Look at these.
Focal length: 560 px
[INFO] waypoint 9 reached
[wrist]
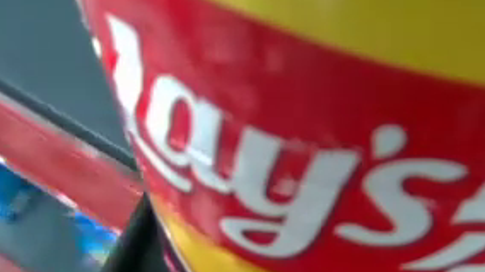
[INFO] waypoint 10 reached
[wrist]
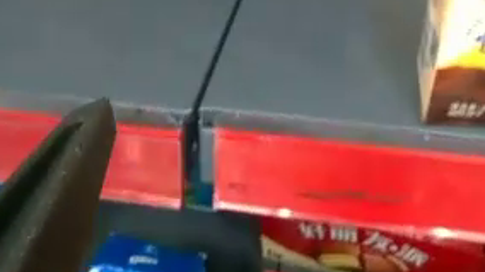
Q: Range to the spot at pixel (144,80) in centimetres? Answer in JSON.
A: {"estimate_cm": 28.9}
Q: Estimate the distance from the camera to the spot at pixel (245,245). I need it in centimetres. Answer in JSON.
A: {"estimate_cm": 68.2}
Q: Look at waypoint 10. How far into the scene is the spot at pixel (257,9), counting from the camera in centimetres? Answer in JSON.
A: {"estimate_cm": 32.2}
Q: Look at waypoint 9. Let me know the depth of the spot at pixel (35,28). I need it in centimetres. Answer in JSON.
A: {"estimate_cm": 36.6}
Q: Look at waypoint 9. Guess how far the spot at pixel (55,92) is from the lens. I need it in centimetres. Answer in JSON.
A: {"estimate_cm": 34.1}
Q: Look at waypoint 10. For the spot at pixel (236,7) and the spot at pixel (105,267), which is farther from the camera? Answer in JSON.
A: {"estimate": "spot at pixel (105,267)"}
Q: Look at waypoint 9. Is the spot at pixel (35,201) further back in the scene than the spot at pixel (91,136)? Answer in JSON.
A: {"estimate": true}
